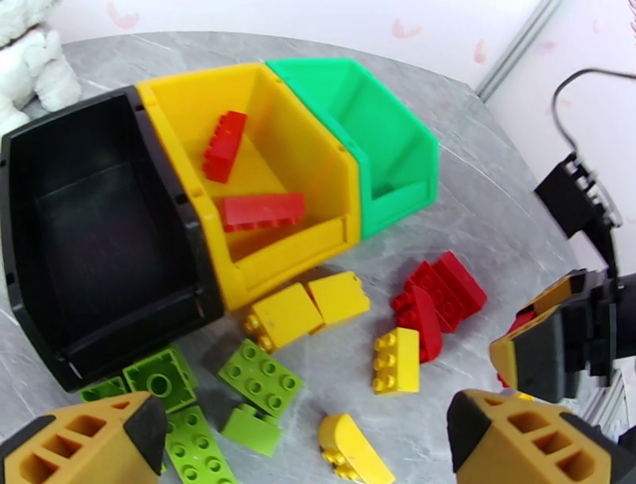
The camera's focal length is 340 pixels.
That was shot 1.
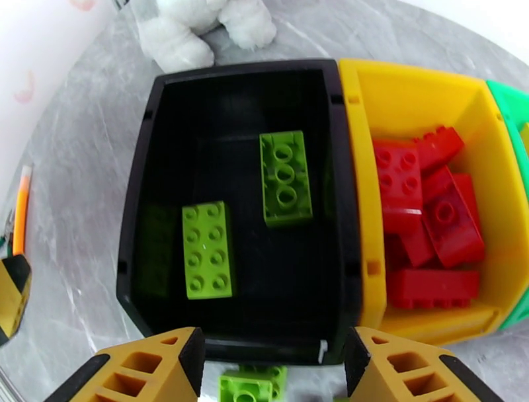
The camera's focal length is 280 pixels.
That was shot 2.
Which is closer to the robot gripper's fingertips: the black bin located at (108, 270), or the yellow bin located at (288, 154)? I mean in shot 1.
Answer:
black bin
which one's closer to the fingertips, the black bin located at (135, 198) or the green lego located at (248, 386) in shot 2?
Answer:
green lego
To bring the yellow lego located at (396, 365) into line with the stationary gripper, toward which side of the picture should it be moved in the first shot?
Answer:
left
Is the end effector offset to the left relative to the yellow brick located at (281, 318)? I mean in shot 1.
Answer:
No
